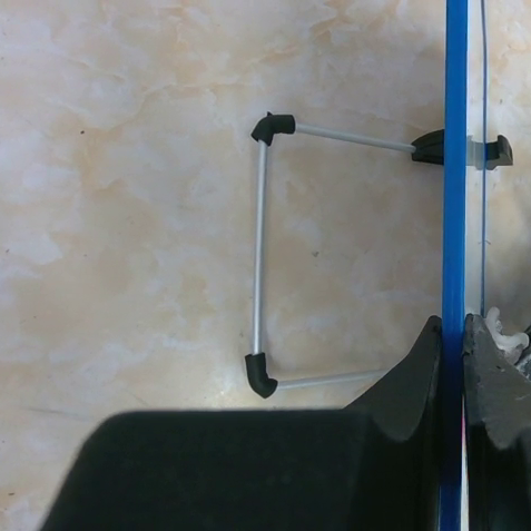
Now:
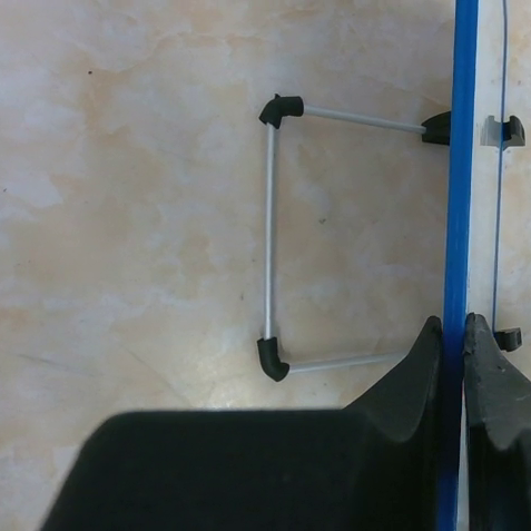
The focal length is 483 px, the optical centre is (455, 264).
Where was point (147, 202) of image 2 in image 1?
[144, 250]
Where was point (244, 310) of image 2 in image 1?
[244, 346]
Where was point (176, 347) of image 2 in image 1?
[180, 389]
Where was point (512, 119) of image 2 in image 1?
[499, 138]
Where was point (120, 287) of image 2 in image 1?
[123, 334]
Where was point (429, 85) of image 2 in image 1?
[410, 112]
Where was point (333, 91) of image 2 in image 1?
[317, 127]
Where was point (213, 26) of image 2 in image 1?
[196, 76]
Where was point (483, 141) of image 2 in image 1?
[469, 161]
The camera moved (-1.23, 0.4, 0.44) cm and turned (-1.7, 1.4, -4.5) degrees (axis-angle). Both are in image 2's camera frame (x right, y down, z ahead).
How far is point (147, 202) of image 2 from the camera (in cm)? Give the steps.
Match in image 1: (144, 250)
Lens distortion: small
Corrected for the turn = (144, 250) rotated by (1.7, -1.4, 4.5) degrees = (129, 210)
Shift in x = 129 - 147 = -18 px
Pixels from centre = 129 - 455 = -326 px
Depth = (focal length · move right - pixels from centre · move ahead) / shift = (483 · (-1.23) - (-326) · 0.44) / (-18) = (-594.09 - (-143.44)) / (-18) = -450.65 / (-18) = 25.0 cm
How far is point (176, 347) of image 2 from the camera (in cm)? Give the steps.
Match in image 1: (180, 389)
Lens distortion: small
Corrected for the turn = (180, 389) rotated by (1.7, -1.4, 4.5) degrees = (158, 353)
Shift in x = 158 - 176 = -18 px
Pixels from centre = 158 - 455 = -297 px
Depth = (focal length · move right - pixels from centre · move ahead) / shift = (483 · (-1.23) - (-297) · 0.44) / (-18) = (-594.09 - (-130.68)) / (-18) = -463.41 / (-18) = 25.7 cm
